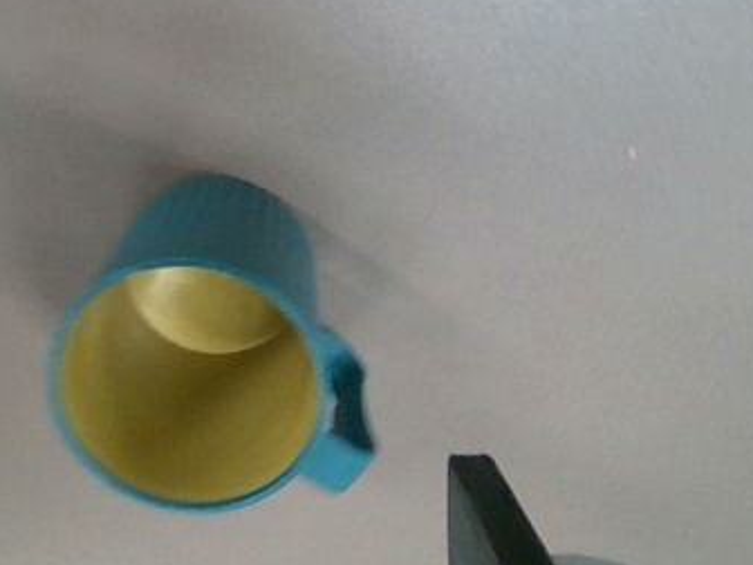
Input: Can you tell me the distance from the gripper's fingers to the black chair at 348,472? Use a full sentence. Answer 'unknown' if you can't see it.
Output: unknown
